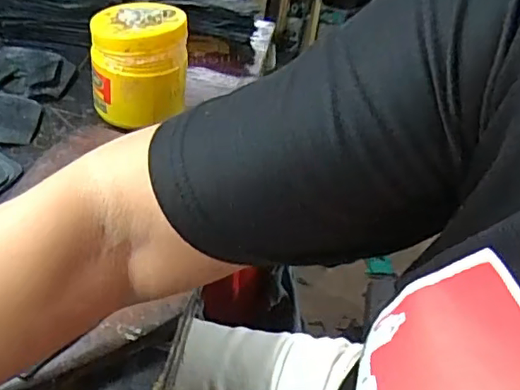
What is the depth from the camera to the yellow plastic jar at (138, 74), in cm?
56.1
